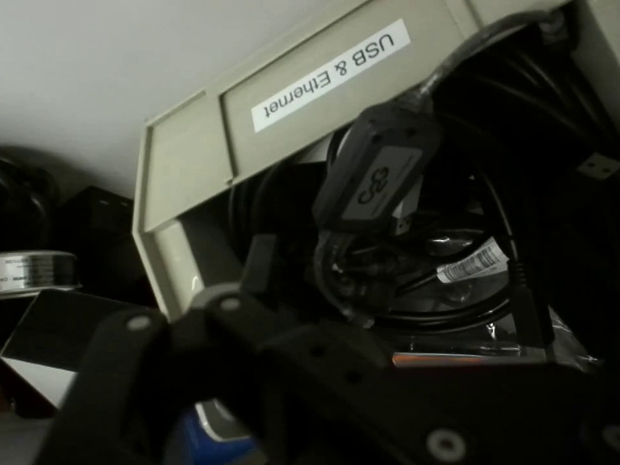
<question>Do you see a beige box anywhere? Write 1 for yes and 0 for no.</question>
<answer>1</answer>
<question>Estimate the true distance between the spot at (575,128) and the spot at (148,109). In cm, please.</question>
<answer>20.7</answer>
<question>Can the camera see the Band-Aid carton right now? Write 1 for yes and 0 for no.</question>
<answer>0</answer>
